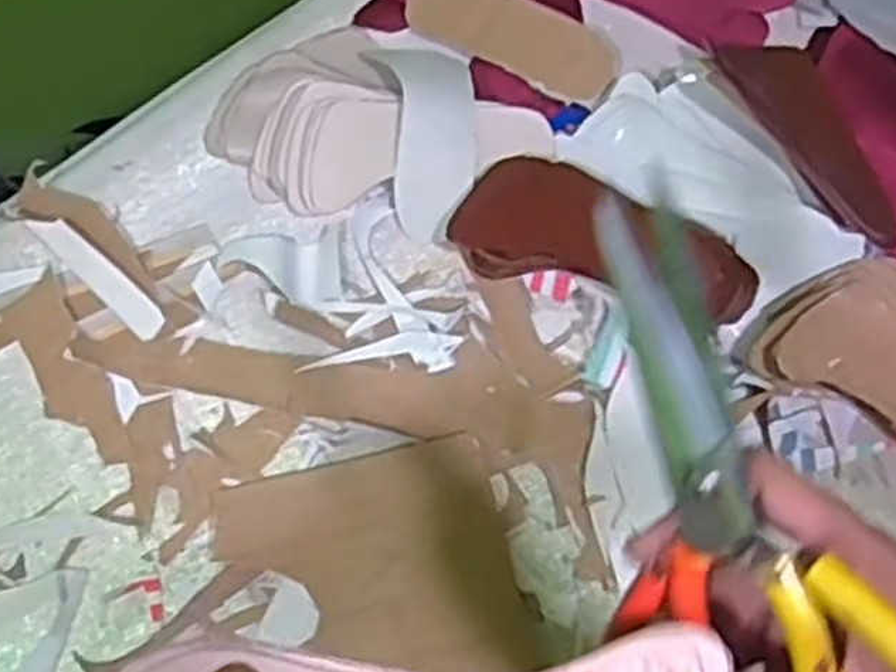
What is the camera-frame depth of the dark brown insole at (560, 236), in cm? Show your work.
Opposite edges: (448, 221), (759, 283)
Real span across the view ≈ 21.3 cm
Apparent span = √((759 − 448)² + (283 − 221)²) = 317 px
Focal length ≈ 1050 px
Depth = focal length × real span / apparent span = 1050 × 21.3 / 317 = 70.6 cm
